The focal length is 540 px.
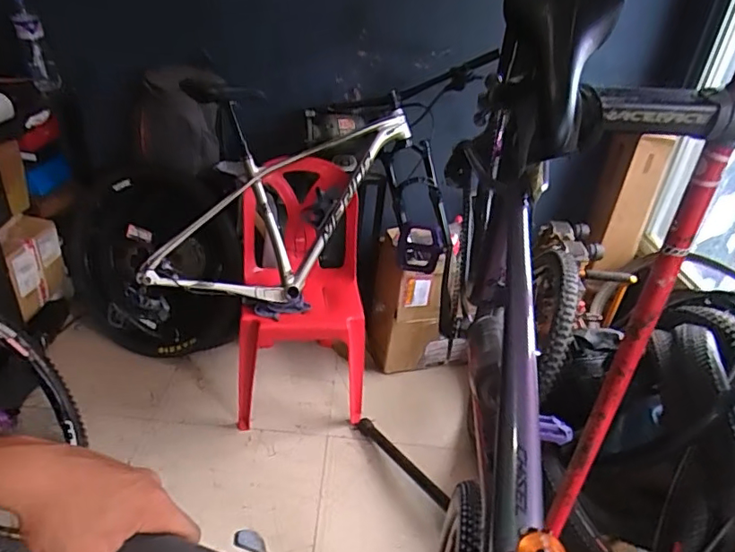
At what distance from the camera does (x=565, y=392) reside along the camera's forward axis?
146.9 cm

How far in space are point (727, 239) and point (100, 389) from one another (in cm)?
254.8

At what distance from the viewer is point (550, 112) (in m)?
0.62

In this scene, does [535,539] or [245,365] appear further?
[245,365]

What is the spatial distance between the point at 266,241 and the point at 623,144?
1.29 meters

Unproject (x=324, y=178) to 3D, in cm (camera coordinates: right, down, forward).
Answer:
(-14.4, -33.0, 183.5)

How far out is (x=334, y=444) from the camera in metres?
1.76

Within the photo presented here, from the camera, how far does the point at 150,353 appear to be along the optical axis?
1.99 m

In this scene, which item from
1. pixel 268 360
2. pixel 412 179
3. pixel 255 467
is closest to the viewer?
pixel 255 467

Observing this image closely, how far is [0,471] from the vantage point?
1.155ft

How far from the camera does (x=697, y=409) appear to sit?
1175 mm

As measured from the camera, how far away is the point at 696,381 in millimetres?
1227

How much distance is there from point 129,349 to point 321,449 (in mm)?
832

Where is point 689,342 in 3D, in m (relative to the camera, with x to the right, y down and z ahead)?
(0.775, 0.161, 1.301)

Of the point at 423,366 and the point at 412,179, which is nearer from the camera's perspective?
the point at 412,179

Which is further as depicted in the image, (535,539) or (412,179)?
(412,179)

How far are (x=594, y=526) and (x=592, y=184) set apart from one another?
118.7cm

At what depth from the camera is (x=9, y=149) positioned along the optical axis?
1.64 metres

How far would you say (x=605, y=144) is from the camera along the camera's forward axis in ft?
6.34

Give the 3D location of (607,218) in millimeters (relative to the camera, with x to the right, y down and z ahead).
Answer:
(890, -215, 2010)

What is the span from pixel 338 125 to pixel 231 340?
851 mm

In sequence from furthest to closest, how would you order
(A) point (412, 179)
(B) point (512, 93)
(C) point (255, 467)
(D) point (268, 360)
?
(D) point (268, 360)
(A) point (412, 179)
(C) point (255, 467)
(B) point (512, 93)

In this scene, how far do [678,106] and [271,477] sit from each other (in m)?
1.44
